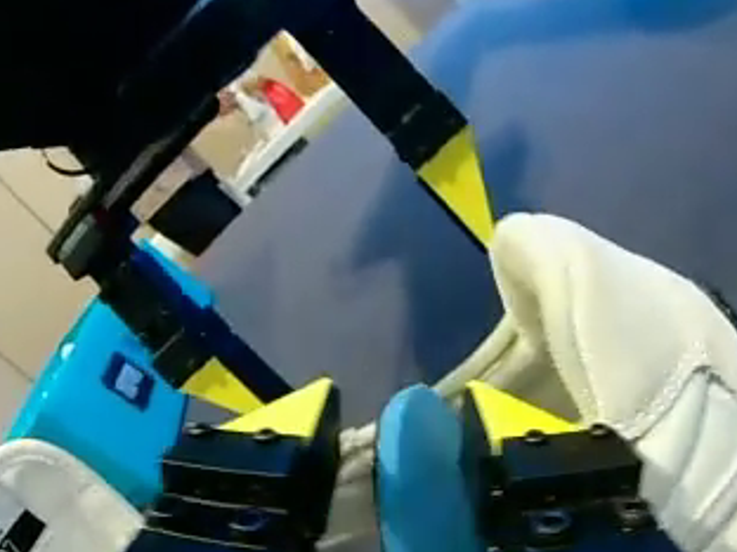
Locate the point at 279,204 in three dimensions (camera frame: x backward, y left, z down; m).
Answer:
(-0.787, 0.143, -0.113)

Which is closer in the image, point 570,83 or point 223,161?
point 570,83

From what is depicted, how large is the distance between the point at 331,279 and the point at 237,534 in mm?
389

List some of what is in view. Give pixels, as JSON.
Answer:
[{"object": "blue insole", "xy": [424, 517]}]

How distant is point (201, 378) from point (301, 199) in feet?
1.921

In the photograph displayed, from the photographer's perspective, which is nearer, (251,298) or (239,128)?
(251,298)

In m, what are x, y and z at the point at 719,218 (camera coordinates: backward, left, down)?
(-0.183, -0.157, -0.020)

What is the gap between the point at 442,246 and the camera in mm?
351

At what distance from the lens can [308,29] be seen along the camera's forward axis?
130 mm

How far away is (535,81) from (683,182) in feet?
0.760

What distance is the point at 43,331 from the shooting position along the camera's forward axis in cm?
197.1

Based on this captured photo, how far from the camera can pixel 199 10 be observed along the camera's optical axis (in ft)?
0.392

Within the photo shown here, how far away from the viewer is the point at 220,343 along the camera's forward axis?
0.164 m

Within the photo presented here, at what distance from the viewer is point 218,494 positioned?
0.077 metres

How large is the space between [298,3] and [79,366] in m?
0.440

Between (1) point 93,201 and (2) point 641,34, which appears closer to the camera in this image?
(1) point 93,201

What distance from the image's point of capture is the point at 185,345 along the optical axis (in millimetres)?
154

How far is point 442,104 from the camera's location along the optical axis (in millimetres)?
133
